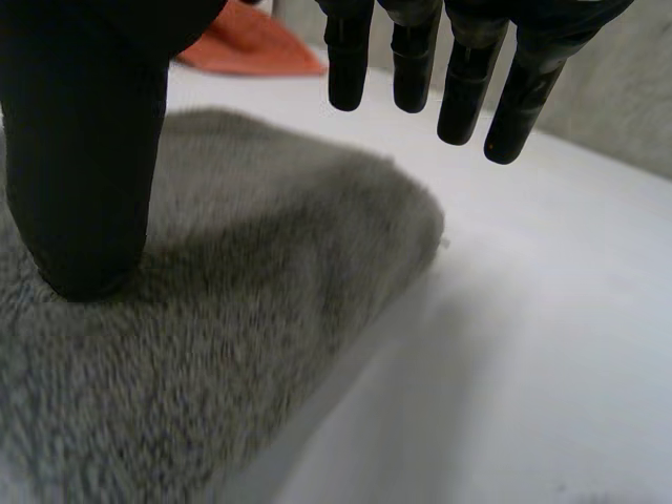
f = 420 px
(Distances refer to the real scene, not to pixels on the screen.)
the spot at pixel <658, 264>–the spot at pixel <410, 377> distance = 25.1 cm
lens-to-spot at pixel <438, 433> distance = 15.7 cm
farther from camera (the spot at pixel <377, 45> vs the spot at pixel <410, 377>) = the spot at pixel <377, 45>
camera distance difference the spot at pixel <658, 264> vs the spot at pixel <590, 416> = 12.9 cm
the spot at pixel <543, 122> camera range = 58.8 cm
the spot at pixel <550, 116> depth value = 58.0 cm
3D distance between the spot at pixel <543, 122> and the spot at pixel <438, 433> = 56.4 cm
